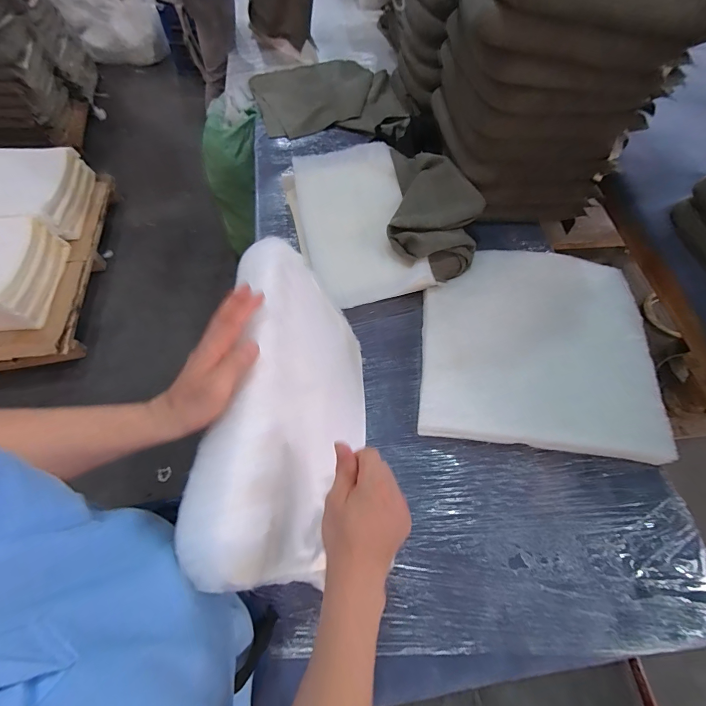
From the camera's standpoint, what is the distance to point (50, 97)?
74.08 inches

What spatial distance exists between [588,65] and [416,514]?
99.1 centimetres

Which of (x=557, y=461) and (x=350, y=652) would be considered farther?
(x=557, y=461)

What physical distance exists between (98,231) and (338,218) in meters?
1.466

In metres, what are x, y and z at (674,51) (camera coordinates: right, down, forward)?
(0.621, -0.582, 0.662)

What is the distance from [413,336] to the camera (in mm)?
877

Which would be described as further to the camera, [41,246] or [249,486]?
[41,246]

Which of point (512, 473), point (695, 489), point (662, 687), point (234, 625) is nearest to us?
point (234, 625)

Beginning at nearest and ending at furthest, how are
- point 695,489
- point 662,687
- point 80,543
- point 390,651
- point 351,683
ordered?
point 80,543 → point 351,683 → point 390,651 → point 662,687 → point 695,489

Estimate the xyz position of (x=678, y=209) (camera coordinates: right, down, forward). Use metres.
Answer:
(0.889, -0.393, 0.936)

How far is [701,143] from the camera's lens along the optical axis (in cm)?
107.2

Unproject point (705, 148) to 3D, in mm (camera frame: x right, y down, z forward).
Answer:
(1090, -634, 1061)

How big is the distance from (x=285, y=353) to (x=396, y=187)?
0.743 metres

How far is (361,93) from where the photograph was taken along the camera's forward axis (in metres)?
1.311

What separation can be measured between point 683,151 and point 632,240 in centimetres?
31.1

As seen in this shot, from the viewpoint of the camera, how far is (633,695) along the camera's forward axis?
109.2cm

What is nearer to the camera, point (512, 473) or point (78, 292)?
point (512, 473)

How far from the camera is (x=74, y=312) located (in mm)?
1462

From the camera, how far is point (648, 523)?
27.68 inches

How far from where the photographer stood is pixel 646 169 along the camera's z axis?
3.198 ft

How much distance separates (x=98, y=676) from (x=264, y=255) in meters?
0.424

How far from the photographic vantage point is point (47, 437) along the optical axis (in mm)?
323

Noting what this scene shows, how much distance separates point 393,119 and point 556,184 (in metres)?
0.609
